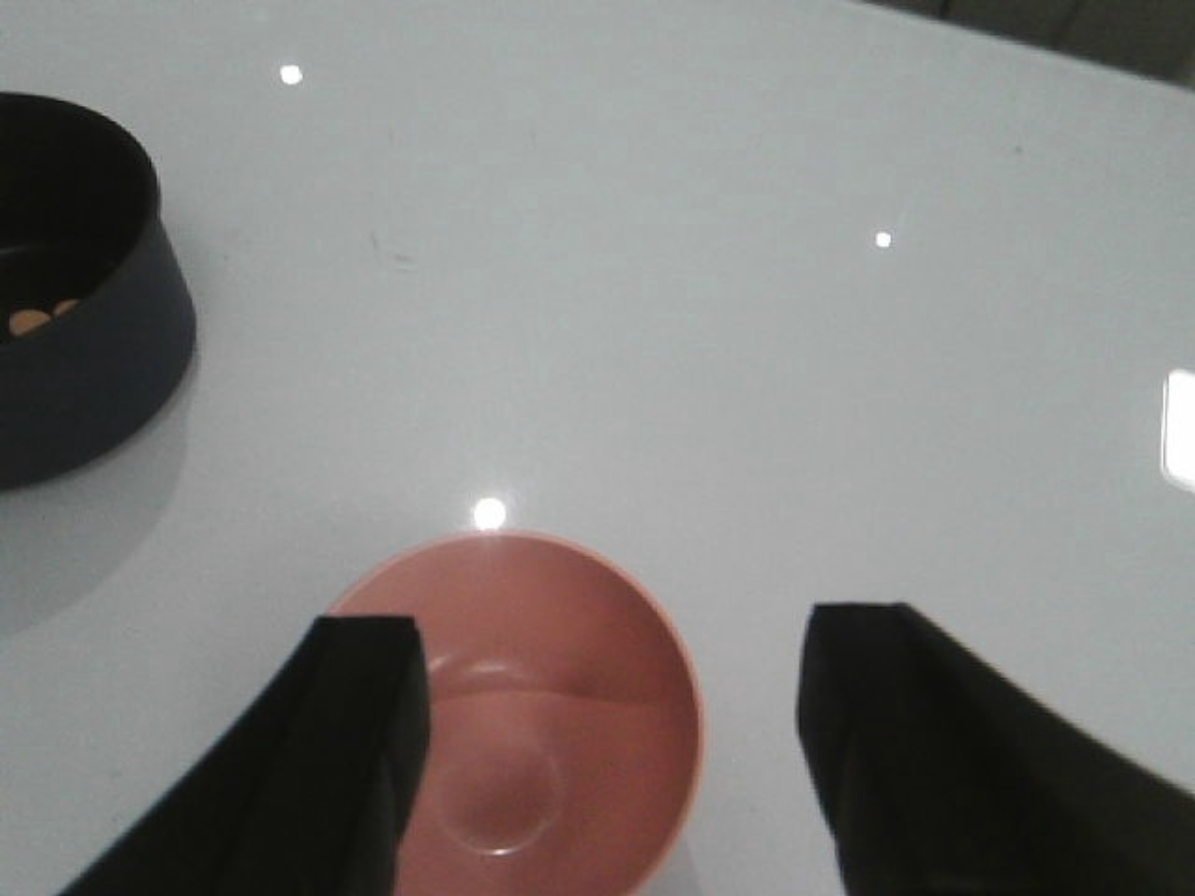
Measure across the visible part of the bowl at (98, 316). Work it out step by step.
Physical size: about 15.1 cm
Edges: (97, 114), (97, 456)
Size in the image = 456 - 114 = 342 px
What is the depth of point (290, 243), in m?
0.512
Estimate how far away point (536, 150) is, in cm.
58.1
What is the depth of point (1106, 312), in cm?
52.2
